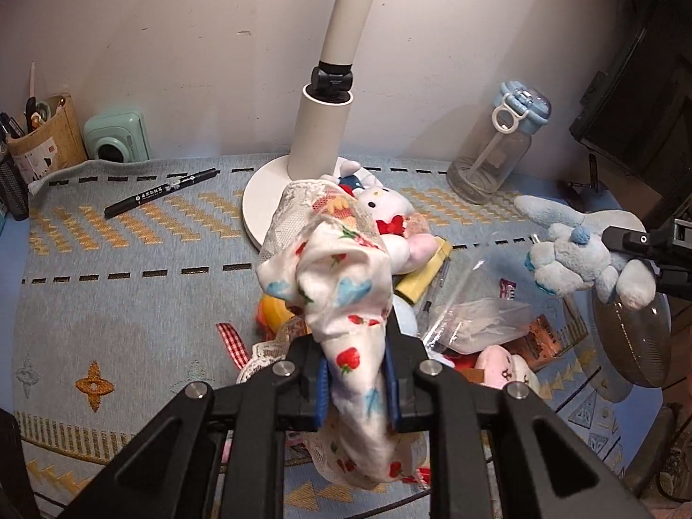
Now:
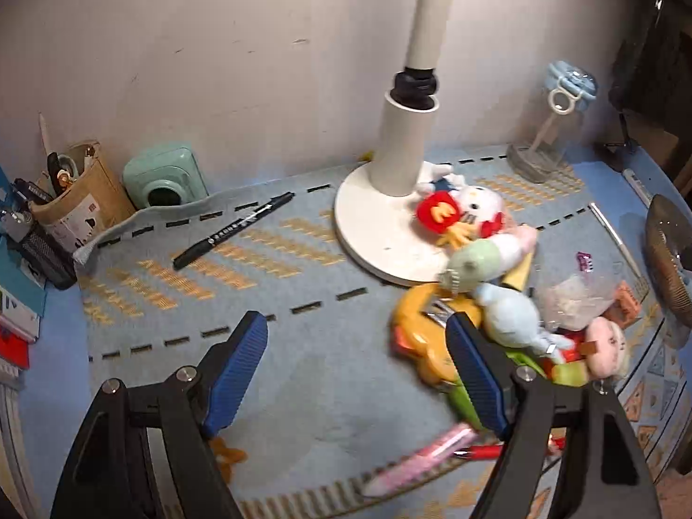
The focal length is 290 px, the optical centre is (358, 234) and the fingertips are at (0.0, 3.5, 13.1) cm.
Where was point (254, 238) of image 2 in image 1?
[173, 203]
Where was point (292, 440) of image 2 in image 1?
[151, 386]
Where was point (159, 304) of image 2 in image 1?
[85, 244]
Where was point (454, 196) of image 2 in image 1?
[356, 193]
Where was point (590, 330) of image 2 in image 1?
[481, 356]
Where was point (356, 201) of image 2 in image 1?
[265, 185]
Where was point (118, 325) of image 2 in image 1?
[51, 256]
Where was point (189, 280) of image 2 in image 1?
[112, 229]
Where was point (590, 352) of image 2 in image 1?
[476, 380]
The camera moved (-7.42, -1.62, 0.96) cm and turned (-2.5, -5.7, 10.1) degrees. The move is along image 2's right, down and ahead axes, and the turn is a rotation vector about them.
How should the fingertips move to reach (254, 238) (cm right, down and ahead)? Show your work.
Match in image 1: (173, 203)
Lens distortion: too large to triangulate
Depth ~ 27.6 cm
Right of the camera ~ -10.4 cm
Down from the camera ~ 0.4 cm
From the fingertips = (right, down, depth) - fingertips = (-10.4, 0.4, 27.6) - (0.0, 3.5, 13.1) = (-10.4, -3.1, 14.5) cm
Between the fingers? no
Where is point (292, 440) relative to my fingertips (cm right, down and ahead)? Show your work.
Match in image 1: (151, 386)
Lens distortion: too large to triangulate
Depth ~ 17.1 cm
Right of the camera ~ -4.9 cm
Down from the camera ~ 15.3 cm
From the fingertips = (right, down, depth) - fingertips = (-4.9, 15.3, 17.1) - (0.0, 3.5, 13.1) = (-4.9, 11.8, 4.0) cm
Between the fingers? no
